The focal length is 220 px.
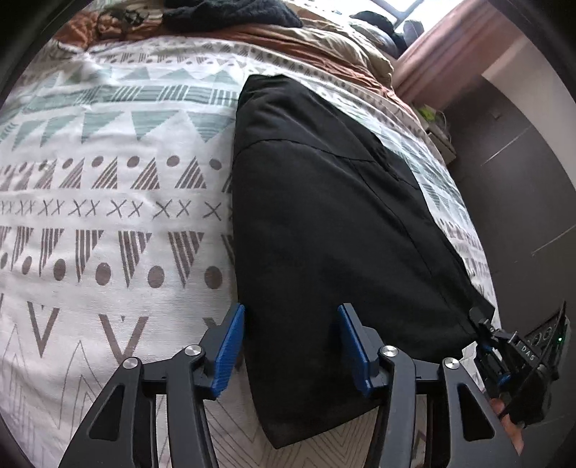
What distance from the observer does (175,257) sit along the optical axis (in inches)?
5.83

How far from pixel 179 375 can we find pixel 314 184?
0.143 m

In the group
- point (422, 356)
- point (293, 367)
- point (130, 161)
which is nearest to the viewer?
point (293, 367)

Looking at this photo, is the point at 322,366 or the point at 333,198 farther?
the point at 333,198

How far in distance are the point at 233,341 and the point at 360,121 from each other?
49.9 centimetres

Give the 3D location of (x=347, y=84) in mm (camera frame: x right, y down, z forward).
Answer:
(166, -472, 479)

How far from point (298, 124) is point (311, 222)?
11.3cm

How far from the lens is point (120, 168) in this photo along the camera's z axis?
0.153m

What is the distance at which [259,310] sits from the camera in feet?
0.406

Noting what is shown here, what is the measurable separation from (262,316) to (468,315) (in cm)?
20.9

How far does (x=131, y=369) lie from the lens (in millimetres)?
58

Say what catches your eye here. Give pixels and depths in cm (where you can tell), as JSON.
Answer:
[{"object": "patterned bedspread", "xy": [107, 201], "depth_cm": 13.7}, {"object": "rumpled brown-and-beige blanket", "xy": [324, 47]}, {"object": "dark floor", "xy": [521, 201]}, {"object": "black garment", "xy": [334, 230], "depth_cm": 14.7}]

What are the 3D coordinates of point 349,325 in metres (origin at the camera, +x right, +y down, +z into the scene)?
(0.029, 0.036, 0.099)

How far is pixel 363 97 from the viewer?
19.45 inches

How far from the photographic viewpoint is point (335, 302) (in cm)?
13.0

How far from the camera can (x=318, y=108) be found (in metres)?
0.210

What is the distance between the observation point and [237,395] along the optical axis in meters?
0.123

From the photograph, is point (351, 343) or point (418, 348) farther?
point (418, 348)
